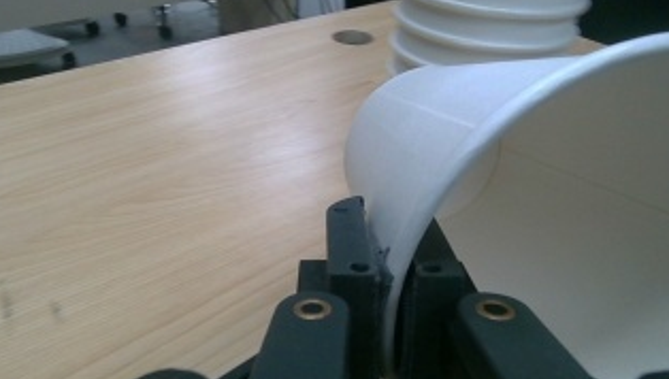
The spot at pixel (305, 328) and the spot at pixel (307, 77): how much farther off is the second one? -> 399 mm.
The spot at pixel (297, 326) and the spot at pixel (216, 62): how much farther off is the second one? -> 418 mm.
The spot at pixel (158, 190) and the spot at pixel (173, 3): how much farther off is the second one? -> 1205 mm.
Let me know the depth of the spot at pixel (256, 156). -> 352 mm.
